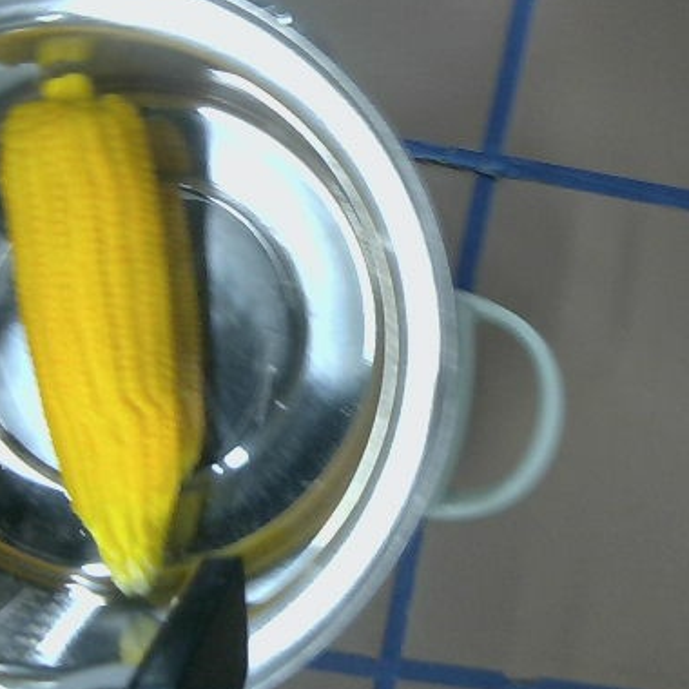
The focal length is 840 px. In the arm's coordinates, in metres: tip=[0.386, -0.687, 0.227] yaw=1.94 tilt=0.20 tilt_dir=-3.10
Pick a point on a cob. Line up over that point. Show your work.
Cob: at (106, 289)
Spot straight below the gripper: (430, 430)
Gap right in the picture ≈ -0.111 m
Gap up in the picture ≈ 0.062 m
Picture right, in the arm's axes = (cos(yaw), sin(yaw)) = (cos(1.94), sin(1.94)) = (-0.361, 0.933)
Picture up, in the arm's axes = (-sin(yaw), cos(yaw)) = (-0.933, -0.361)
Move = gap right × picture right + gap up × picture up = -0.111 × (-0.361, 0.933) + 0.062 × (-0.933, -0.361) = (-0.018, -0.126) m
New position = tip + move = (0.386, -0.687) + (-0.018, -0.126) = (0.368, -0.813) m
Length of the move = √((-0.018)² + (-0.126)²) = 0.127 m
Lined up to begin with (within 0.02 m)? 0.127 ≥ 0.02, so no
